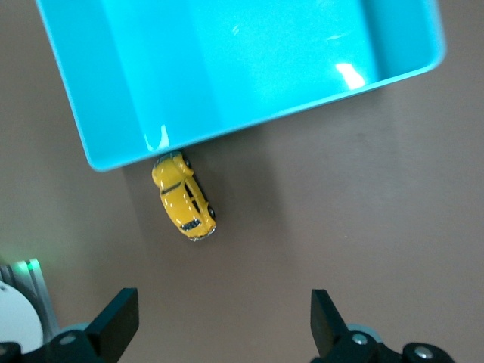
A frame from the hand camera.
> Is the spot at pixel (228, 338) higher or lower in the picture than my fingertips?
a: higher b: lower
b
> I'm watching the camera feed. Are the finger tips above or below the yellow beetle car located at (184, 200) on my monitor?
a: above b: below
b
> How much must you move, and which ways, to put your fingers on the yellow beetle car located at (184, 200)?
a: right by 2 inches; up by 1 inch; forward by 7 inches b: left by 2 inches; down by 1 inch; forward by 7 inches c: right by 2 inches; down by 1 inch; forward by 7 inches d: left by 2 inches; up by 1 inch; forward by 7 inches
d
